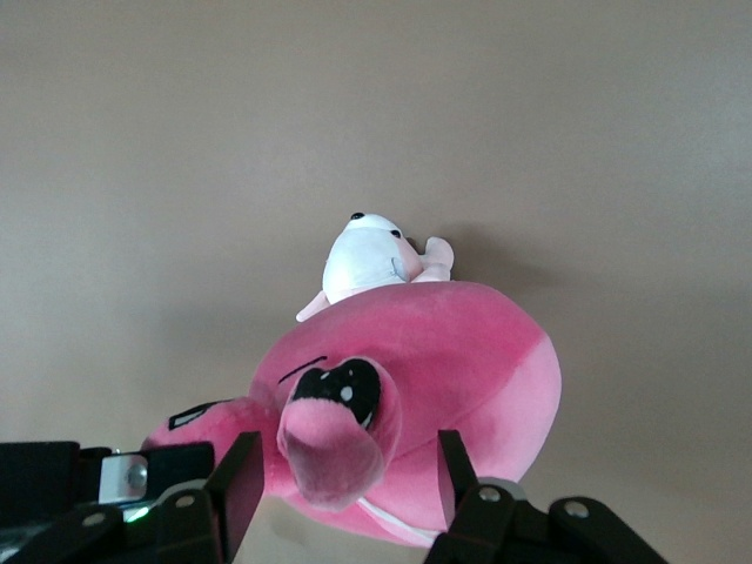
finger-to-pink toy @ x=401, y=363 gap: 4.6 centimetres
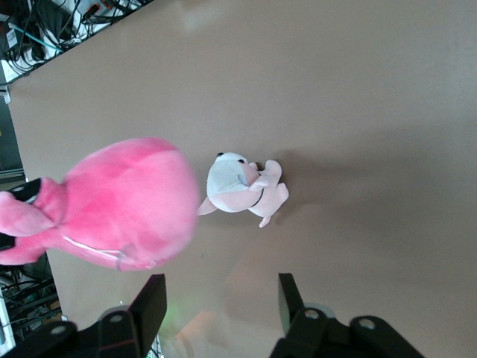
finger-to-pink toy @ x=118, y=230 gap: 20.0 centimetres
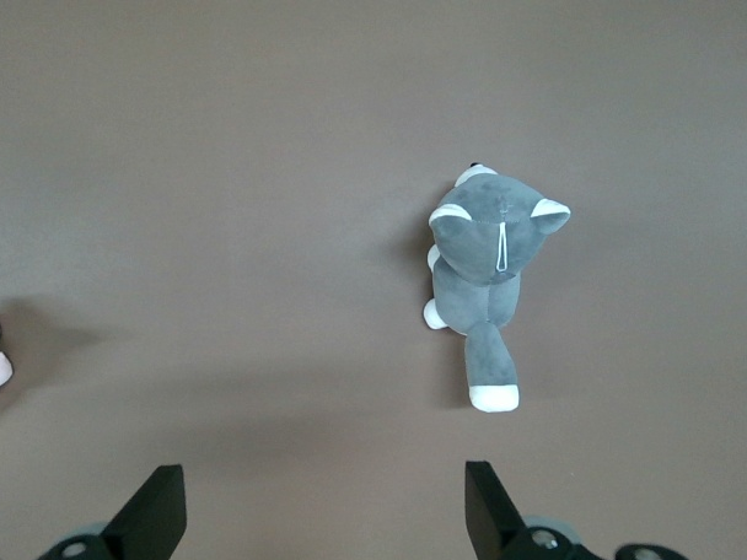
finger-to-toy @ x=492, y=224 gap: 35.9 centimetres
